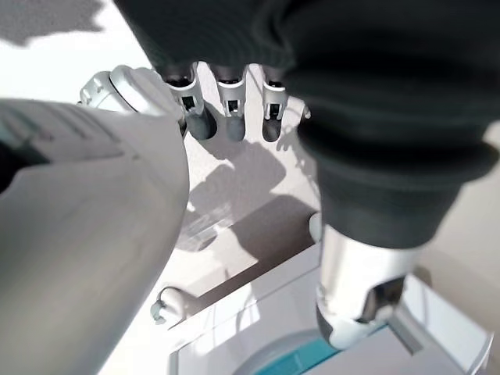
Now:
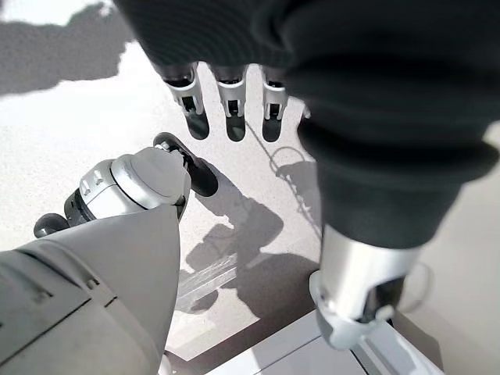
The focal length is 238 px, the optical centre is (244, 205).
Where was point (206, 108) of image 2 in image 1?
hidden
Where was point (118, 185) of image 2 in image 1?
[118, 93]
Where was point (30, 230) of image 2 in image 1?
hidden
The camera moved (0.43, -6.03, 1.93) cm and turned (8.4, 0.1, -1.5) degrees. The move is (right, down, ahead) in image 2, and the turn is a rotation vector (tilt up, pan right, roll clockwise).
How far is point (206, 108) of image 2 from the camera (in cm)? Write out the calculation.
Same point in image 1: hidden, so can't triangulate
Depth ≈ 60.3 cm
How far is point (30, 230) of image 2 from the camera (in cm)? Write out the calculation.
Same point in image 1: hidden, so can't triangulate
Depth ≈ 58.9 cm
